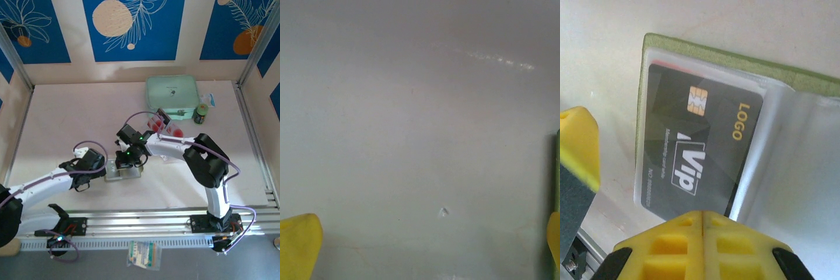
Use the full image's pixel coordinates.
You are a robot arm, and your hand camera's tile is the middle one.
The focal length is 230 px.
camera to the point at (358, 13) distance pls
Roughly is fine. Close to 13 cm.
I need to know if the point at (470, 247) is closer than 4.9 cm to the camera. nope
The point at (470, 247) to the point at (426, 156), how far? Roughly is fine. It's about 5 cm.
